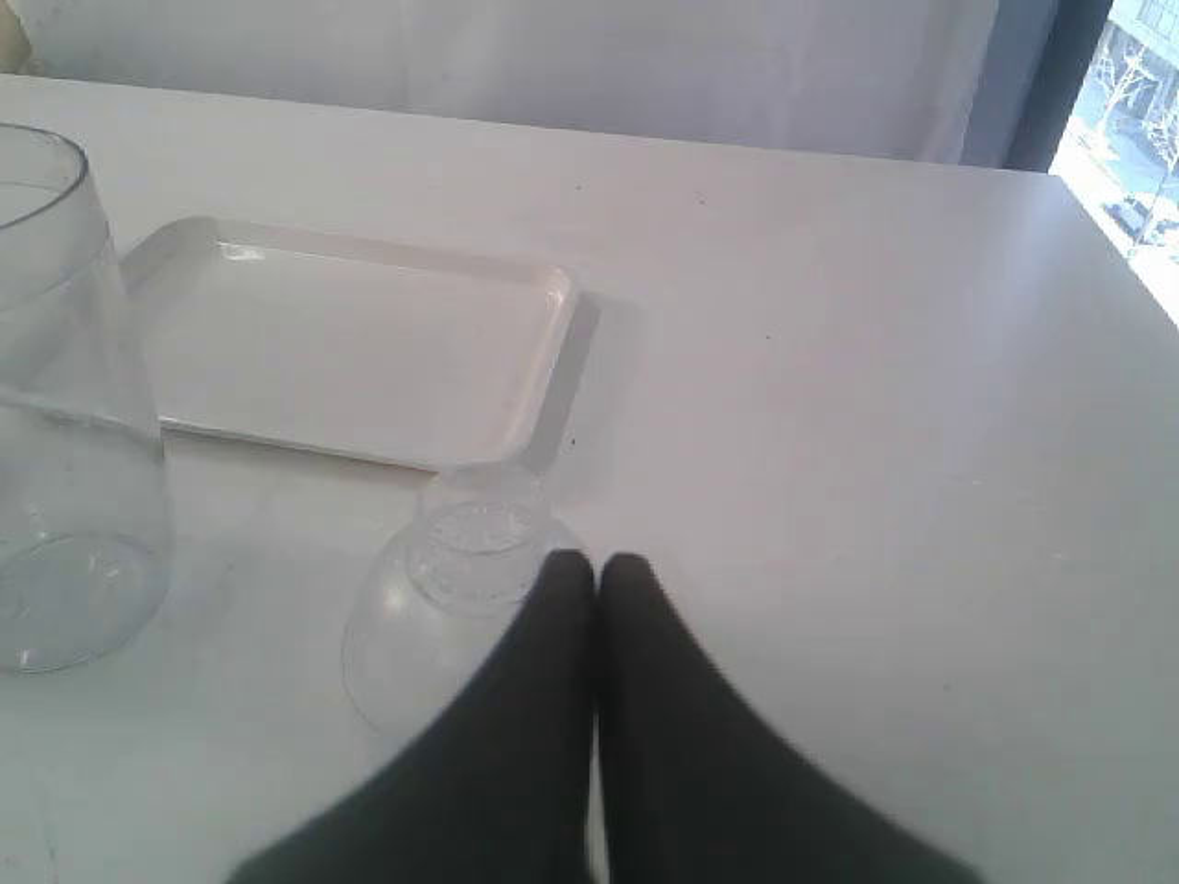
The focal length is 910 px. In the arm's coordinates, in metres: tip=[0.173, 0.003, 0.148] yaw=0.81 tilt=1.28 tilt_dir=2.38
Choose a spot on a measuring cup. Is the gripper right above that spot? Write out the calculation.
Measuring cup: at (56, 424)
Spot straight below the gripper: below the picture
Gap right in the picture ≈ -0.152 m
Gap up in the picture ≈ 0.130 m
Picture right, in the arm's axes = (cos(yaw), sin(yaw)) = (cos(0.81), sin(0.81)) = (0.689, 0.724)
Picture up, in the arm's axes = (-sin(yaw), cos(yaw)) = (-0.724, 0.689)
Move = gap right · picture right + gap up · picture up = -0.152 · (0.689, 0.724) + 0.130 · (-0.724, 0.689) = (-0.199, -0.020) m
New position = tip + move = (0.173, 0.003) + (-0.199, -0.020) = (-0.026, -0.017) m
Length of the move = √((-0.199)² + (-0.020)²) = 0.200 m
Lined up (within 0.02 m)? 0.200 ≥ 0.02, so no
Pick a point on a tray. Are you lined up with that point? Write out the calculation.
Tray: at (352, 339)
Spot straight below the gripper: below the picture
Gap right in the picture ≈ -0.116 m
Gap up in the picture ≈ 0.315 m
Picture right, in the arm's axes = (cos(yaw), sin(yaw)) = (cos(0.81), sin(0.81)) = (0.689, 0.724)
Picture up, in the arm's axes = (-sin(yaw), cos(yaw)) = (-0.724, 0.689)
Move = gap right · picture right + gap up · picture up = -0.116 · (0.689, 0.724) + 0.315 · (-0.724, 0.689) = (-0.308, 0.133) m
New position = tip + move = (0.173, 0.003) + (-0.308, 0.133) = (-0.135, 0.136) m
Length of the move = √((-0.308)² + 0.133²) = 0.335 m
Lined up (within 0.02 m)? 0.335 ≥ 0.02, so no
